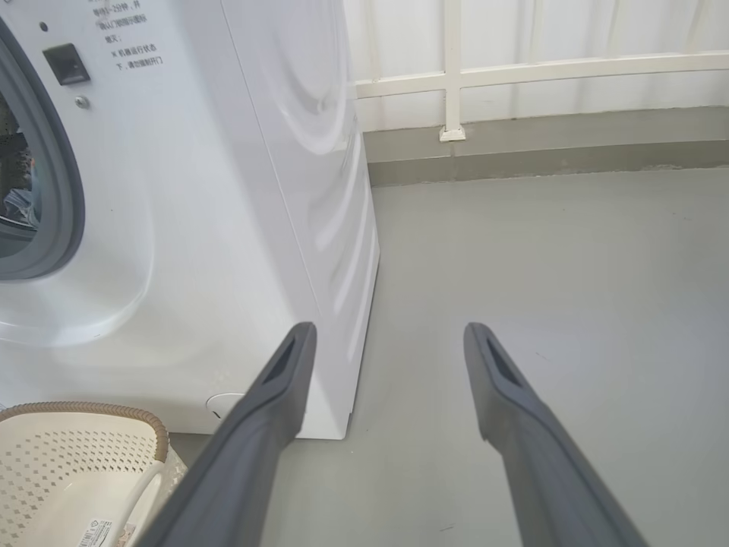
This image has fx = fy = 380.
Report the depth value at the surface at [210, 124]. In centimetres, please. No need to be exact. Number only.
22
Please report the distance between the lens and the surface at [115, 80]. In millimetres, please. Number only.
209
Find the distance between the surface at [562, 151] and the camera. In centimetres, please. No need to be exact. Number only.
86
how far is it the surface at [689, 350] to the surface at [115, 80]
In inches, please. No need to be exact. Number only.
27
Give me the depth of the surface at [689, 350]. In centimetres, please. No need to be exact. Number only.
49
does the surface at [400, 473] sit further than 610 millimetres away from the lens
No
